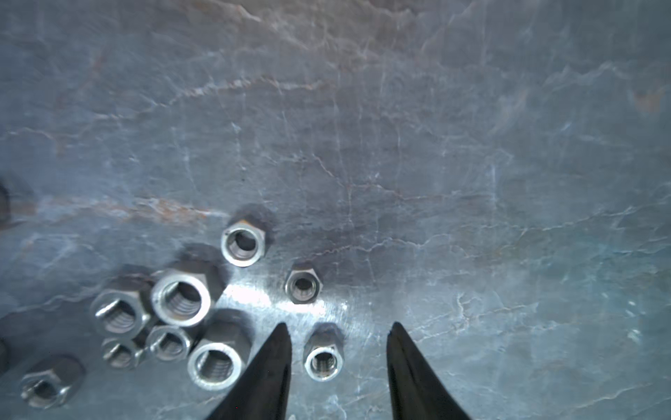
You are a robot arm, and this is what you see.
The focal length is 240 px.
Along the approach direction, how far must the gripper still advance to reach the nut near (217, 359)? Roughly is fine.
8 millimetres
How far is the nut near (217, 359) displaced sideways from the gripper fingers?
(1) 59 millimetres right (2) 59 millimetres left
(2)
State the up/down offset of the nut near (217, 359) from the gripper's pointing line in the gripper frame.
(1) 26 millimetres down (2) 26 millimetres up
(1)
